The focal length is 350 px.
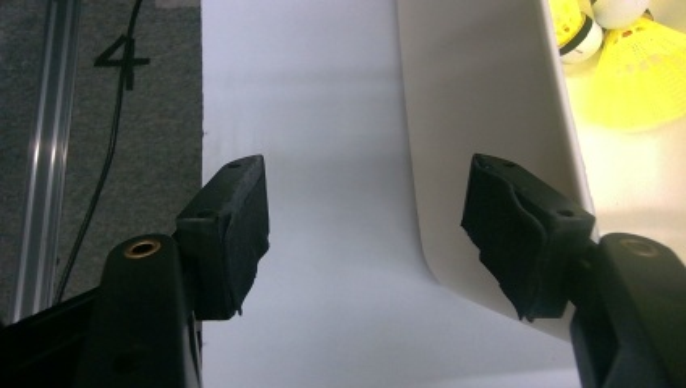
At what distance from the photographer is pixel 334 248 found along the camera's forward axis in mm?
216

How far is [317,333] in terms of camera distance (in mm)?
208

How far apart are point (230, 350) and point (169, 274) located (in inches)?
6.35

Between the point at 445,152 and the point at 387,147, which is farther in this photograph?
the point at 387,147

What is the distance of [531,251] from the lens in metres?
0.080

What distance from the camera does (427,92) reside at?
197 millimetres

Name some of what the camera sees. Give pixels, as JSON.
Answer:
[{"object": "white bin", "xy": [486, 122]}]

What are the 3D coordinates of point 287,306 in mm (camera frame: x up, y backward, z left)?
(-67, -209, 33)

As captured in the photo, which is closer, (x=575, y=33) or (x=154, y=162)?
(x=575, y=33)

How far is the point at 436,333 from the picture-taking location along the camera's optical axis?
8.34 inches

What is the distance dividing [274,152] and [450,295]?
0.462ft

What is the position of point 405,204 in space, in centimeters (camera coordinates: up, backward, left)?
(-0.7, -22.3, -3.9)

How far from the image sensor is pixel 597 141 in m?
0.231

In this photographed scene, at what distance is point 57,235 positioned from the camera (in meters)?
0.846

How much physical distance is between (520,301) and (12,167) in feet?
3.813

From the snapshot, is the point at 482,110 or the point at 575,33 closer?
the point at 482,110

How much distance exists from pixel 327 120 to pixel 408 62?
0.063 m

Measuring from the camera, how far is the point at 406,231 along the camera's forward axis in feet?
0.723
